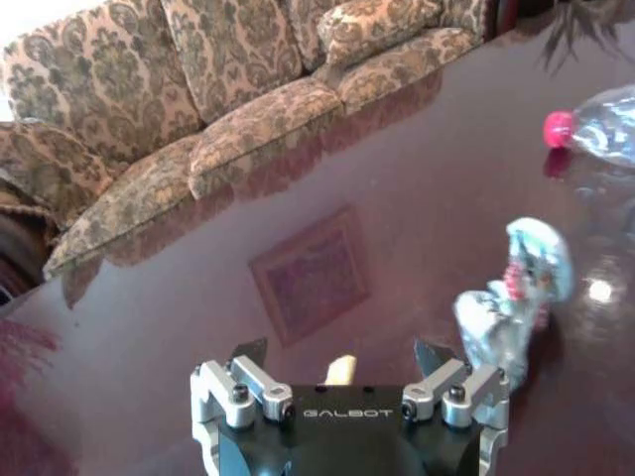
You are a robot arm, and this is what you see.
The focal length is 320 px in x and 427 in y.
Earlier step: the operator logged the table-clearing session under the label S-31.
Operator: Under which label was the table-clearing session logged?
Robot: The session was logged under the label S-31.
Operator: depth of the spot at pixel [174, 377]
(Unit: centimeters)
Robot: Around 36.5 centimetres.
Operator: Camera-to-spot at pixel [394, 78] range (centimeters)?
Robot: I'd estimate 108.3 centimetres.
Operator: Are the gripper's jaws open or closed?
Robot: Open
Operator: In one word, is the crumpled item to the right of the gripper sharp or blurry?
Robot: Blurry
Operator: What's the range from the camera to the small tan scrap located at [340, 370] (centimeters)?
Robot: 25.3 centimetres from the camera.
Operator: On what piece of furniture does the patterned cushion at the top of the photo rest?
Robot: On the sofa
